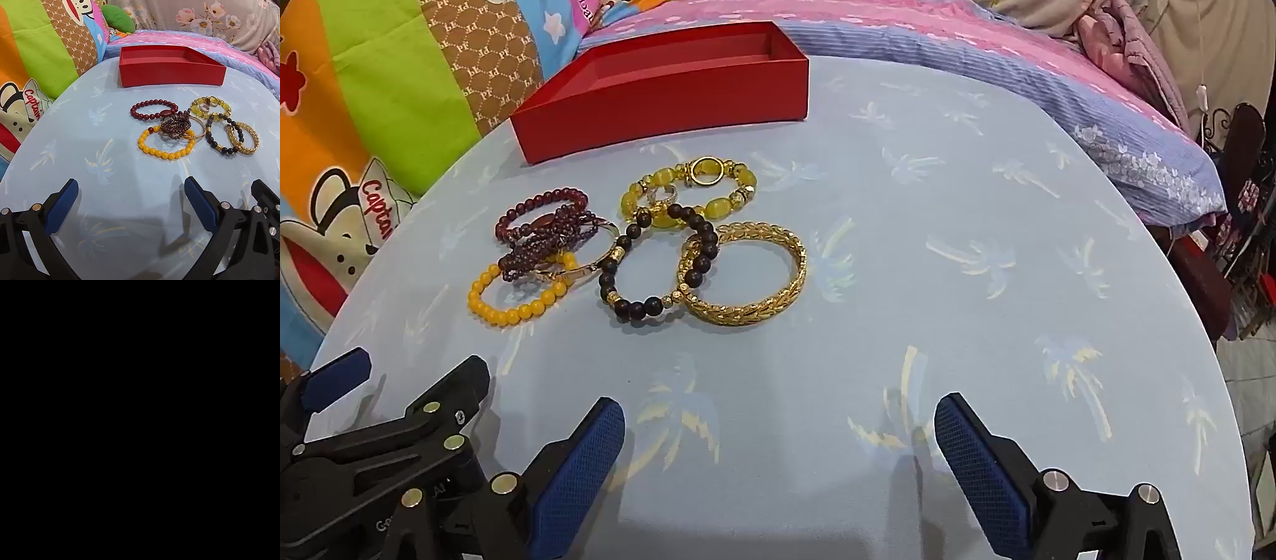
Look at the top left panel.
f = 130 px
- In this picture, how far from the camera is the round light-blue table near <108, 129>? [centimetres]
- 17.7 cm
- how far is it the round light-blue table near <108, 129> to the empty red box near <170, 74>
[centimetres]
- 16.8 cm
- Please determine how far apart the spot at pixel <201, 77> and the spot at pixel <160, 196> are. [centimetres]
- 25.5 cm
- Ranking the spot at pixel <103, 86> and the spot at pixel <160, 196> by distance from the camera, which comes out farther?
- The spot at pixel <103, 86>
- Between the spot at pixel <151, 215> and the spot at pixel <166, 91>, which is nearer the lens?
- The spot at pixel <151, 215>
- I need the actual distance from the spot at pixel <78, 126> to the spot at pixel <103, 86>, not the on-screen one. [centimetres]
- 12.3 cm
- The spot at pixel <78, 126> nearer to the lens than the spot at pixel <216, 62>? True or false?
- True
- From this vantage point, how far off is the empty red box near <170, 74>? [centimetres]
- 23.7 cm
